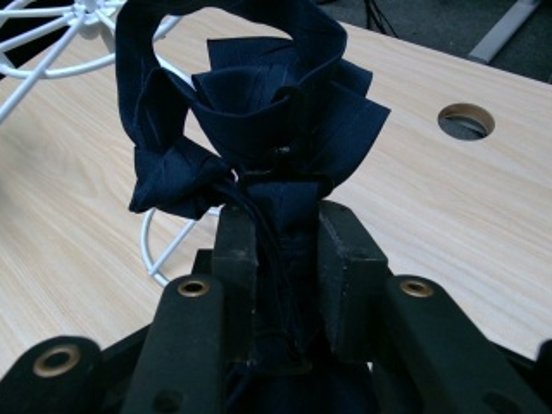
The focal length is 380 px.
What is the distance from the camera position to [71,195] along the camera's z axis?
1.232ft

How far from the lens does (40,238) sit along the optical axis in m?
0.351

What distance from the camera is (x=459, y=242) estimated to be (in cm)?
30.4

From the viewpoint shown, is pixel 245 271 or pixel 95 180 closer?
pixel 245 271

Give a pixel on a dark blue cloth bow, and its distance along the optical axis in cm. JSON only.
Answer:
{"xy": [264, 121], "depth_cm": 8.3}

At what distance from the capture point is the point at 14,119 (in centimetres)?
45.4

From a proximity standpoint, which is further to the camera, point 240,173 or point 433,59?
point 433,59

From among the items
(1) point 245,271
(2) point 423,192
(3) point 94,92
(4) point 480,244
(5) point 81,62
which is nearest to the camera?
(1) point 245,271

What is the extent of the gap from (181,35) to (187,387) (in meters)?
0.532

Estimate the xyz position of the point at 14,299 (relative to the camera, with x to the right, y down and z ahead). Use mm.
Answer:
(-235, 83, 319)

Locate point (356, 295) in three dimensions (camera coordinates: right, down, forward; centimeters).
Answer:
(1.5, 1.7, 7.4)

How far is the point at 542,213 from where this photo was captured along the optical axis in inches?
12.22

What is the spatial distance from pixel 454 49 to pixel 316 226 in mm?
1454

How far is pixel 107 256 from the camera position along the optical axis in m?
0.332

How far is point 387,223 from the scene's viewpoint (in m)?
0.320

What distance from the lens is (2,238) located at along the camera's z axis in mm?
357

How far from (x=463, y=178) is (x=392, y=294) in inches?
11.92

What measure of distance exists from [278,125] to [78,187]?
1.186ft
